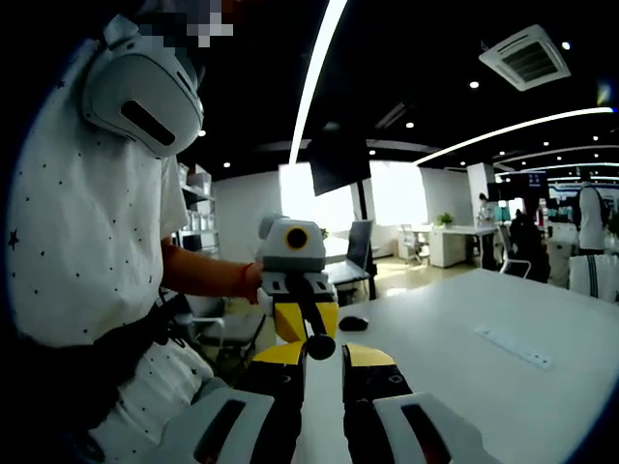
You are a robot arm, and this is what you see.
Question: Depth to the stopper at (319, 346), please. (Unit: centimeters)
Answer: 13.1

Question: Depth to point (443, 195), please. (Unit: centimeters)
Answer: 498.8

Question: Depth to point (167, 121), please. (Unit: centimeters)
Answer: 13.5

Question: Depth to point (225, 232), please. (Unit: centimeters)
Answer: 407.7

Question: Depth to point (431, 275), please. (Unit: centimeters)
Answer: 332.9

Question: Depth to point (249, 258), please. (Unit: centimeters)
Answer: 412.6

